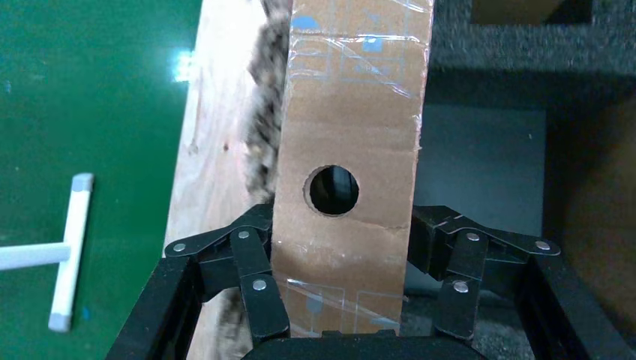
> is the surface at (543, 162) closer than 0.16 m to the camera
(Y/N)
N.
